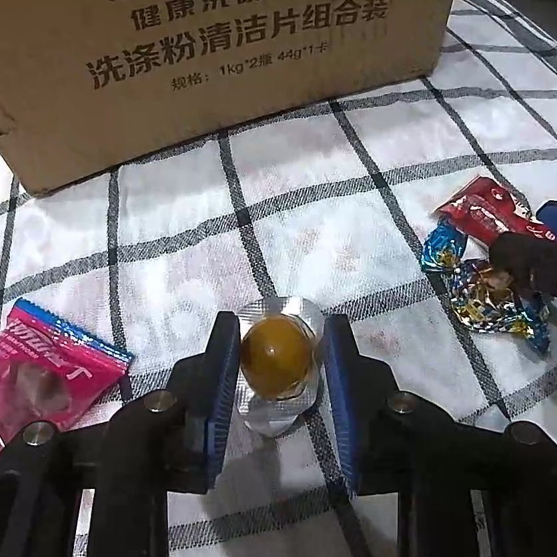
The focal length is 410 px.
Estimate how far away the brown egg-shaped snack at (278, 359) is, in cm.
12.4
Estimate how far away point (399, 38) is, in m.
0.189
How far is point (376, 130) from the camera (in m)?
0.197
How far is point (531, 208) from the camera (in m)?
0.167
